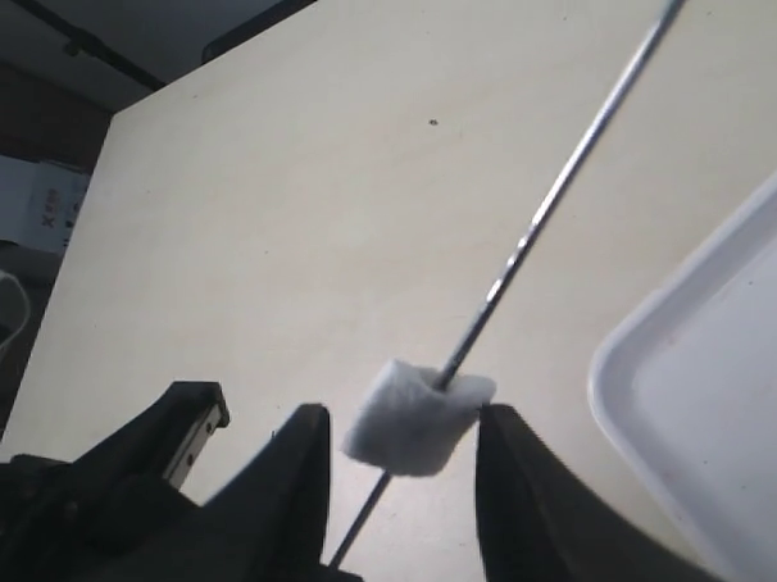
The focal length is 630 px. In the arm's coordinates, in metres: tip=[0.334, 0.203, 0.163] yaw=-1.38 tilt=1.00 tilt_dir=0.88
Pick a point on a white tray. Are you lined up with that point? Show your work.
White tray: at (705, 381)
Where the gripper would land if it went straight down: (729, 486)
Gap right in the picture ~ -0.003 m
Gap up in the picture ~ 0.040 m
Picture right, in the arm's axes = (cos(yaw), sin(yaw)) = (cos(-1.38), sin(-1.38)) = (0.190, -0.982)
Picture up, in the arm's axes = (-sin(yaw), cos(yaw)) = (0.982, 0.190)
Move = gap right * picture right + gap up * picture up = -0.003 * (0.190, -0.982) + 0.040 * (0.982, 0.190) = (0.039, 0.011) m
Target = tip + move = (0.334, 0.203) + (0.039, 0.011) = (0.373, 0.214) m
Distance to move = sqrt(0.039**2 + 0.011**2) = 0.041 m
Lined up (within 0.02 m)? 0.041 >= 0.02, so no
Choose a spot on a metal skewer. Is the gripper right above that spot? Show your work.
Metal skewer: at (659, 28)
Where the gripper would land if it went straight down: (729, 486)
Gap right in the picture ~ -0.003 m
Gap up in the picture ~ 0.224 m
Picture right, in the arm's axes = (cos(yaw), sin(yaw)) = (cos(-1.38), sin(-1.38)) = (0.190, -0.982)
Picture up, in the arm's axes = (-sin(yaw), cos(yaw)) = (0.982, 0.190)
Move = gap right * picture right + gap up * picture up = -0.003 * (0.190, -0.982) + 0.224 * (0.982, 0.190) = (0.219, 0.046) m
Target = tip + move = (0.334, 0.203) + (0.219, 0.046) = (0.553, 0.249) m
Distance to move = sqrt(0.219**2 + 0.046**2) = 0.224 m
Lined up (within 0.02 m)? 0.224 >= 0.02, so no
